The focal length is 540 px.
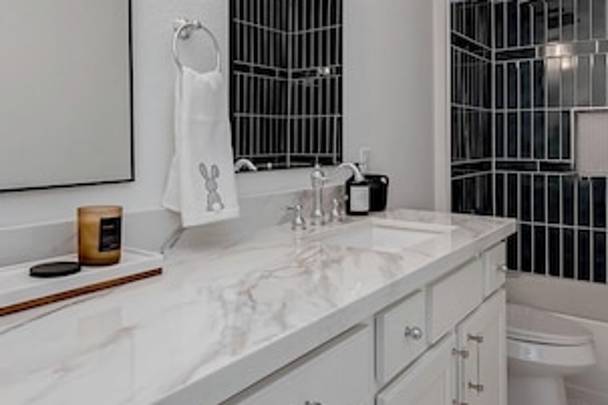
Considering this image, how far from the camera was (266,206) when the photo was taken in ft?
5.22

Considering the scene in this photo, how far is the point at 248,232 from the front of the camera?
1.53 meters

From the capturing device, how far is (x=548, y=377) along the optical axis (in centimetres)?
217

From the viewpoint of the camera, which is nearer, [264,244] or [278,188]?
[264,244]

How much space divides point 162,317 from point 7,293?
233mm

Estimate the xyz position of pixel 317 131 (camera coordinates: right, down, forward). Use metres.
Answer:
(0.04, -0.24, 1.80)

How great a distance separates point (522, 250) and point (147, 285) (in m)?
2.71

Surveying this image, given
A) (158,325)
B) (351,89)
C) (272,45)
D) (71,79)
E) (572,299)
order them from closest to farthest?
(158,325) < (71,79) < (272,45) < (351,89) < (572,299)

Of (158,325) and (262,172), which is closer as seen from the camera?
(158,325)

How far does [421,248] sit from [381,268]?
0.77 ft

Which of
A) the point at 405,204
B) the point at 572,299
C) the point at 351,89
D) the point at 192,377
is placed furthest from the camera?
the point at 572,299

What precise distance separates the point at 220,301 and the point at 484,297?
0.95 metres

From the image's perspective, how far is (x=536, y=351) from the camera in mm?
2121

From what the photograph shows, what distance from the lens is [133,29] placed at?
1.17 metres

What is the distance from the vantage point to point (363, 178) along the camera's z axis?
6.31ft

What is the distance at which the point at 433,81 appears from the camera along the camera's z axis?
257 cm

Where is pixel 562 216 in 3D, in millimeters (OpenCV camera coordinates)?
(1434, 60, 3102)

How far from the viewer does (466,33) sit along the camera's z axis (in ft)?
9.31

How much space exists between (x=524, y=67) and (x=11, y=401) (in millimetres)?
3151

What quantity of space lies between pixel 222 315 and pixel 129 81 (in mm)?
599

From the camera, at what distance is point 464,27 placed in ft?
9.21

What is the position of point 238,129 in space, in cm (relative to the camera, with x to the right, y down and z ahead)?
(-19, -21, 151)

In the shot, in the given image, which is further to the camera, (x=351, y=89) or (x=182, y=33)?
(x=351, y=89)
